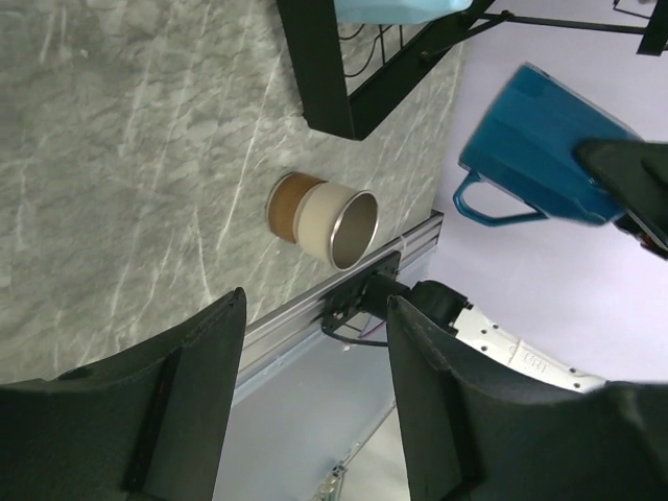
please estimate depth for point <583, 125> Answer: The distance from the camera to point <583, 125> is 258 mm.
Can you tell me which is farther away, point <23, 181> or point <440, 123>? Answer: Out of point <23, 181> and point <440, 123>, the one further from the camera is point <440, 123>.
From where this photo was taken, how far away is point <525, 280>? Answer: From where the picture was taken, point <525, 280> is about 775 mm away.
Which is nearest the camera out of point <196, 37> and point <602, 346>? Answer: Point <196, 37> and point <602, 346> differ in depth, and the closer of them is point <196, 37>.
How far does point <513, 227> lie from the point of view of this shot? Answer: In camera coordinates, point <513, 227> has a depth of 757 mm.
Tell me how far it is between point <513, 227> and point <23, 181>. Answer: The Euclidean distance from point <513, 227> to point <23, 181> measures 737 mm.
